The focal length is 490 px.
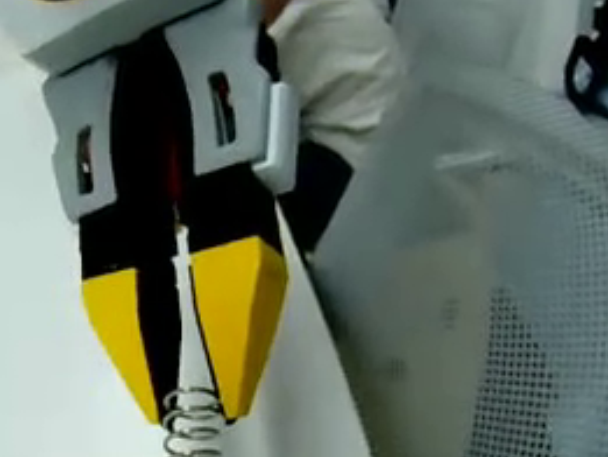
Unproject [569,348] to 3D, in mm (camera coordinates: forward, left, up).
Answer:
(184, -115, -44)

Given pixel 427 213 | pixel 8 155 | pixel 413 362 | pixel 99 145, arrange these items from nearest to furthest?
pixel 99 145, pixel 413 362, pixel 427 213, pixel 8 155

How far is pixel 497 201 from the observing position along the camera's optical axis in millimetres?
238

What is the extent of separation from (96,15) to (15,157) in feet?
1.582

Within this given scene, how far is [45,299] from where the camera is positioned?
296 millimetres

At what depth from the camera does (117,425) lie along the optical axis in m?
0.214

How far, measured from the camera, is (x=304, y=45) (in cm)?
87.3

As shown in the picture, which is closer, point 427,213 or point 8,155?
point 427,213

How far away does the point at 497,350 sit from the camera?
0.217 m

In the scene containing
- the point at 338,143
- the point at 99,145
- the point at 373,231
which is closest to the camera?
the point at 99,145

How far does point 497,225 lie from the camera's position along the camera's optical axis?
23.7 centimetres

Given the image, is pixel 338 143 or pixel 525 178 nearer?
pixel 525 178

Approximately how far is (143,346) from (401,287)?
17.3cm

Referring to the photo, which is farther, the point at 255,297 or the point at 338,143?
the point at 338,143

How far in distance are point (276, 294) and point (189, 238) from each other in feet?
0.095

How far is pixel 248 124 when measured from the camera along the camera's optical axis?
0.469ft

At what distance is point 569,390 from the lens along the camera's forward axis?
0.176 m

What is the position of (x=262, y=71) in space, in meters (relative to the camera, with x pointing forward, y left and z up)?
(0.147, 0.011, 0.048)

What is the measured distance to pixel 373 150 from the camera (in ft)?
1.012

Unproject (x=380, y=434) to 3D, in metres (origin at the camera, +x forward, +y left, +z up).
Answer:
(0.241, -0.044, -0.104)

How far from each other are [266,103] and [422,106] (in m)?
0.163

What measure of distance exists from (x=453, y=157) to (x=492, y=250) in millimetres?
57

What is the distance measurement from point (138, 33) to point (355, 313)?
202mm
